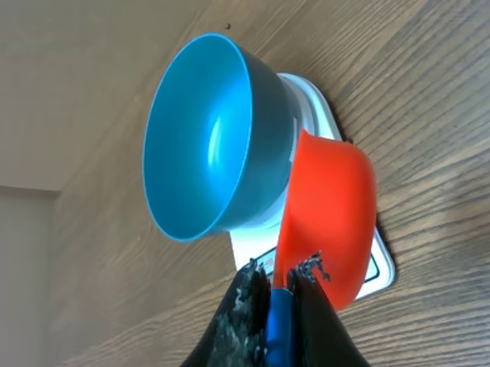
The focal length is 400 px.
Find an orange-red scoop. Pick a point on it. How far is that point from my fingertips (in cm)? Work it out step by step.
Where the fingertips would meet: at (287, 291), depth ≈ 9.5 cm
Orange-red scoop: at (332, 194), depth ≈ 12.3 cm
Ahead = object depth - fingertip depth = 12.3 - 9.5 = 2.8 cm
Right of the fingertips ≈ 1.3 cm
Down from the fingertips ≈ -1.9 cm
Straight-line distance = √(ahead² + right² + down²) = √(2.8² + 1.3² + (-1.9)²) = 3.6 cm
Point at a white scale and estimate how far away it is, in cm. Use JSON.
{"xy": [255, 239], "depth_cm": 36.8}
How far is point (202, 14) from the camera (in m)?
0.563
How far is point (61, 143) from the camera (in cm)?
76.3
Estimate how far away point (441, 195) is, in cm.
27.1
